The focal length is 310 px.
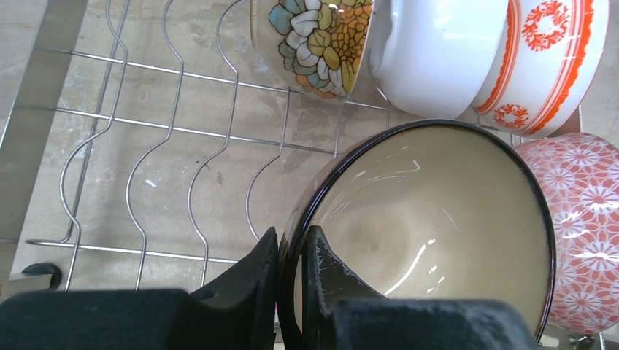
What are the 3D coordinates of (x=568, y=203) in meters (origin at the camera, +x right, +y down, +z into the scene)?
(0.117, 0.012, 0.143)

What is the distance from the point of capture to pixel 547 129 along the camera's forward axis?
193 mm

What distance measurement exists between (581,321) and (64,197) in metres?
0.330

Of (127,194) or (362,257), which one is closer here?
(362,257)

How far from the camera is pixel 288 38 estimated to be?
16.1 centimetres

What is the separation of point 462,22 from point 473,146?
0.064 metres

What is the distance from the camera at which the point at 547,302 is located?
0.469ft

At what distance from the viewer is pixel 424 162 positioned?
157 mm

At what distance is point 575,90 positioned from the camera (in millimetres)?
171

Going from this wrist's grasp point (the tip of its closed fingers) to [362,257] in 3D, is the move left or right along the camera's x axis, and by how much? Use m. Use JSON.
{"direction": "right", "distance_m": 0.034}

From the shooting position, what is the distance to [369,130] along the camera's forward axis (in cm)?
28.2

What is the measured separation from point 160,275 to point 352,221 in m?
0.158

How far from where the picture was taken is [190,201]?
0.247m

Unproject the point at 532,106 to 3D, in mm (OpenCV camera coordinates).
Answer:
(131, -43, 186)

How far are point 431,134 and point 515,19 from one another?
0.093 m

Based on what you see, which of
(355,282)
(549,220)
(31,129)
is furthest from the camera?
(31,129)

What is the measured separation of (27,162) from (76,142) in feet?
0.115

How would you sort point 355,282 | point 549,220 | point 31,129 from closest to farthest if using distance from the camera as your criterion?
point 355,282 → point 549,220 → point 31,129

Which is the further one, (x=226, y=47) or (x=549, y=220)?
(x=226, y=47)

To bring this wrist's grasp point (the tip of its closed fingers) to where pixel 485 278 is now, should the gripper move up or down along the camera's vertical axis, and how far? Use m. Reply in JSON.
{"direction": "down", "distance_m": 0.029}

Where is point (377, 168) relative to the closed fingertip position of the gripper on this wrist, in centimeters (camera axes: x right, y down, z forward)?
(3.9, -3.0, 0.8)

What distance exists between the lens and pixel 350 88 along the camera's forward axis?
6.98 inches

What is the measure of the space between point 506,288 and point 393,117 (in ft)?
0.567

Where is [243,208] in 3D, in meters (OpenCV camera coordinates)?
(-0.057, 0.024, 0.253)

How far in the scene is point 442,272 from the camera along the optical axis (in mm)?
175

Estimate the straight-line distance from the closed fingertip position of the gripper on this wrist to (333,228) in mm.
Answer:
23

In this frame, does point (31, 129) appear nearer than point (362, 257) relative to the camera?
No
